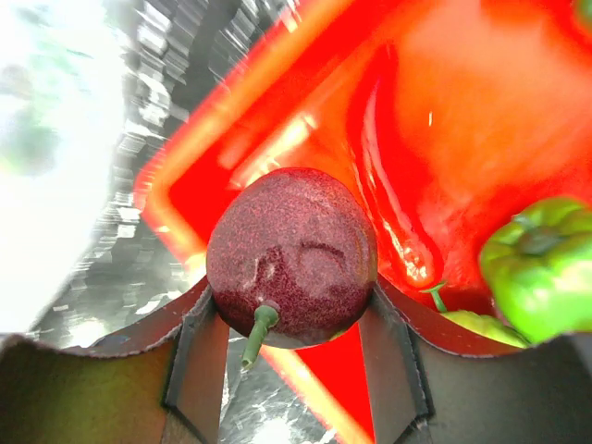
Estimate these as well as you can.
Of the dark red round fruit @ (x=291, y=240) and the surface at (x=81, y=337), the lower depth value goes to the dark red round fruit @ (x=291, y=240).
Measured from the camera, the surface at (x=485, y=265) is 0.224m away.
The camera sees the green pepper @ (x=541, y=264) at a depth of 0.189m.
A string stretched from the surface at (x=487, y=237) to the surface at (x=315, y=294) would measure 0.197m.
The segment joining the green pepper @ (x=541, y=264) and the dark red round fruit @ (x=291, y=240) has a length of 0.157m.
Of the surface at (x=90, y=203) and the surface at (x=315, y=294), the shallower in depth is the surface at (x=315, y=294).
Looking through the camera, the surface at (x=315, y=147) is about 0.266m away.
Between the surface at (x=487, y=237) and the surface at (x=567, y=349), the more distant from the lens is the surface at (x=487, y=237).
